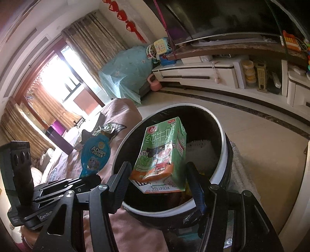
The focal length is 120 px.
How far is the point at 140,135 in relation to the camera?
0.263 metres

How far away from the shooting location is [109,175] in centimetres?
22.9

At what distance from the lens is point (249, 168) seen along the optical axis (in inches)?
18.37

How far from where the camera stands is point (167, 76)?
4.457 feet

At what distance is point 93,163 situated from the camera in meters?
0.151

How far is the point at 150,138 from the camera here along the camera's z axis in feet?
0.426

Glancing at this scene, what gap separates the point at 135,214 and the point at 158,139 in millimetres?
114

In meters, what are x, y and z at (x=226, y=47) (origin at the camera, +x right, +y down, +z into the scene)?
(0.460, -0.564, 0.536)

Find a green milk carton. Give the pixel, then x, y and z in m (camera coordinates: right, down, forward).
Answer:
(163, 155), at (0.005, 0.020, 0.105)

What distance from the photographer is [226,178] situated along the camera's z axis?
0.415 ft

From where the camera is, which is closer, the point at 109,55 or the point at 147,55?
the point at 147,55

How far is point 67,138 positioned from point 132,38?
213.4cm

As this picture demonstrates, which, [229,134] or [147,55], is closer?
[229,134]

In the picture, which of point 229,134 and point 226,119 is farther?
point 226,119

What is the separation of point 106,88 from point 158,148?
7.563ft

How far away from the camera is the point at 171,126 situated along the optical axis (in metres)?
0.131

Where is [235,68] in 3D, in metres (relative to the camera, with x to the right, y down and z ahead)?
(0.540, -0.448, 0.612)

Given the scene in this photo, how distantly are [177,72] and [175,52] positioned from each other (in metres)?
0.229
